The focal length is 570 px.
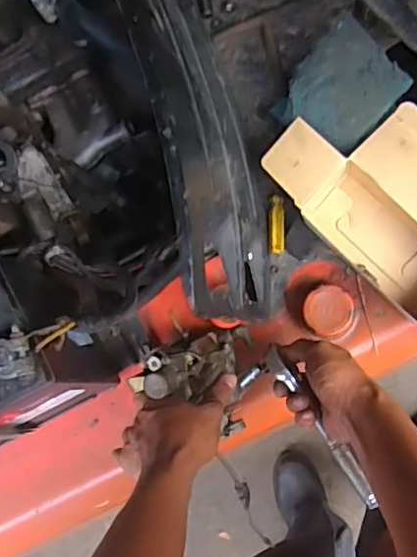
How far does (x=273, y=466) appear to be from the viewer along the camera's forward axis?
4.053 feet

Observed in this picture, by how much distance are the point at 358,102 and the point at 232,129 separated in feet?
0.444

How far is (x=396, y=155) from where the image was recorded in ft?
1.991

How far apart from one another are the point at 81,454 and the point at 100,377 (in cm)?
11.6

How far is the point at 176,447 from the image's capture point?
19.37 inches

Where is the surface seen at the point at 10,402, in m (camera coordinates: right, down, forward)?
(-0.162, 0.107, 0.489)

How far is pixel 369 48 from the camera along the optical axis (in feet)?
2.040

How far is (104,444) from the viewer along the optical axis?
2.314 ft

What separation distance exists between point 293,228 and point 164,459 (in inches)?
12.83

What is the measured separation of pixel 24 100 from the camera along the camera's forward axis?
0.718 metres

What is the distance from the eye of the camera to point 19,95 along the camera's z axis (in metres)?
0.714

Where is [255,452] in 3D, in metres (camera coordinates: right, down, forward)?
(0.107, 0.395, 1.248)

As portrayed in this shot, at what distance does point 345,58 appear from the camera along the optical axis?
2.051 feet

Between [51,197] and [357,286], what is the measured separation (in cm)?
35.3

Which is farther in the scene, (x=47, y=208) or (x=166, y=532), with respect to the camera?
(x=47, y=208)

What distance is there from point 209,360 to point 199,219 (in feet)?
0.513

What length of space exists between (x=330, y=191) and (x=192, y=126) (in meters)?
0.207

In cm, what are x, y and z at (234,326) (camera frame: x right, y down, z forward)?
(3.1, 5.7, 65.0)

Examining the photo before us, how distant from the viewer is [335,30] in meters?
0.631
